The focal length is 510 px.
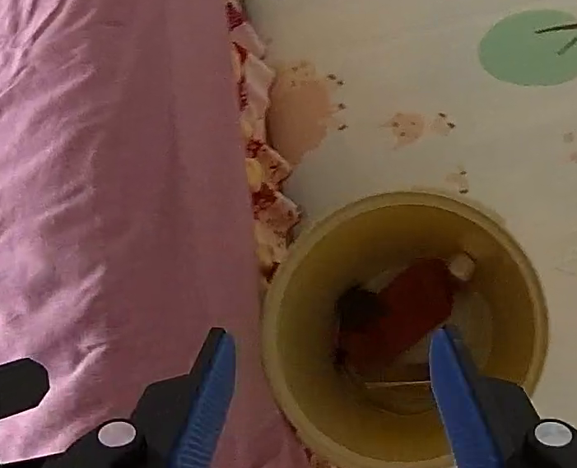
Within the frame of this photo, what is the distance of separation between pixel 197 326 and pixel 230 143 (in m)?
0.22

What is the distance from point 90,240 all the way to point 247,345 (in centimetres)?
17.5

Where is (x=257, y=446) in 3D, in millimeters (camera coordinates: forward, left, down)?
(374, 27, 167)

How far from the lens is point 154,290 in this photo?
31.7cm

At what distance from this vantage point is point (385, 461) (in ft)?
1.45

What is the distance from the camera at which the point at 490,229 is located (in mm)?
454

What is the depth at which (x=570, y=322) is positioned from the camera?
0.64 meters

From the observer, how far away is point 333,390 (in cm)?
60.8

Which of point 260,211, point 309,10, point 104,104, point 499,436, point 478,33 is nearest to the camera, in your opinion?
point 499,436

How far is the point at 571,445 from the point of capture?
7.1 cm

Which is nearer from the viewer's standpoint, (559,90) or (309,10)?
(559,90)

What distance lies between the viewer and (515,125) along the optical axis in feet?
2.36

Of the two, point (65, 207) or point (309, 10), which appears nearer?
point (65, 207)

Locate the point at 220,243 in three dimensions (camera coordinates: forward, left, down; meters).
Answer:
(0.422, 0.057, 0.008)

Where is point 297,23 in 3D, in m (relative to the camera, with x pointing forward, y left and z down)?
(0.876, -0.012, -0.387)

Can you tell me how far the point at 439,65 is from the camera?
77.7cm

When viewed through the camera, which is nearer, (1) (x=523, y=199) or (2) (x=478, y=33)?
(1) (x=523, y=199)

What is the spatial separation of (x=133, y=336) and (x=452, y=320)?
1.634ft

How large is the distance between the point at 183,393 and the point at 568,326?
69.4cm

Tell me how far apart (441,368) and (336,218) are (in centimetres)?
40.0

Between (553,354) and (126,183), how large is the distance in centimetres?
61.2

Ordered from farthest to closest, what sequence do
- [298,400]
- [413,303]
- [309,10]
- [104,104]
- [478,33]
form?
1. [309,10]
2. [478,33]
3. [413,303]
4. [298,400]
5. [104,104]

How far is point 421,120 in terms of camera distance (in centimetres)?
76.8
